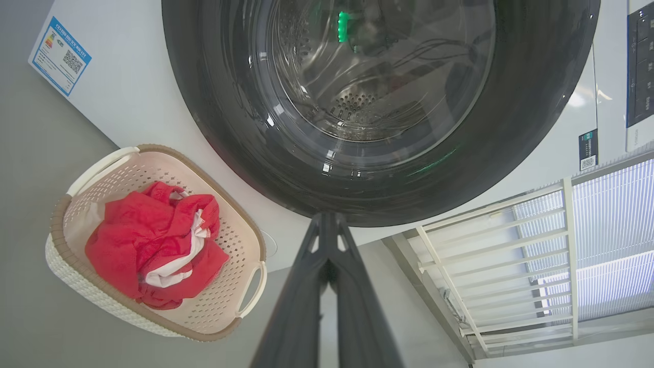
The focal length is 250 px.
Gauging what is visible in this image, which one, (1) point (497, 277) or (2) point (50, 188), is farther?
(1) point (497, 277)

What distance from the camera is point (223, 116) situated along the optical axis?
14.31 inches

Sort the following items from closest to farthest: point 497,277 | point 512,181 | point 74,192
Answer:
point 74,192, point 512,181, point 497,277

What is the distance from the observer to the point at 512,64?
29.2 centimetres

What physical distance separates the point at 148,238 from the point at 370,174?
362 millimetres

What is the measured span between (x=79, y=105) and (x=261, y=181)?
366mm

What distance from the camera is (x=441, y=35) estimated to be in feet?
1.06

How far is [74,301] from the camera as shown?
1.166ft

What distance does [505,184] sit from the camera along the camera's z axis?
0.42m

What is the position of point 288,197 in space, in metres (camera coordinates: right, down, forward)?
(-0.070, 0.001, 0.438)

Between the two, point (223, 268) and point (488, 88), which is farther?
point (223, 268)

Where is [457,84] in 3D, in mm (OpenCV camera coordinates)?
(183, -160, 349)

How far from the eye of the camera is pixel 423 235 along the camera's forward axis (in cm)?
182.0

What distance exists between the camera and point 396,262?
1.85 metres

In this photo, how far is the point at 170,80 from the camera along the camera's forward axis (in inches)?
14.85

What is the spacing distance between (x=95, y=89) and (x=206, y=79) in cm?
24.1

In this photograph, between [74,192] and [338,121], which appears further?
[338,121]

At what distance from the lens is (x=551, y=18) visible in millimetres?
252

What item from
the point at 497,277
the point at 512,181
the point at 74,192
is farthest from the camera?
the point at 497,277

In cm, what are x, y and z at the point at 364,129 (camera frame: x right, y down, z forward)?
(6.1, -11.6, 42.6)

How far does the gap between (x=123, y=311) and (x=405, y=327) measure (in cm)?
153.2

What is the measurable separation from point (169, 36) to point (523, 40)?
0.43 m

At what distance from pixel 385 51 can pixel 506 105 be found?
178mm
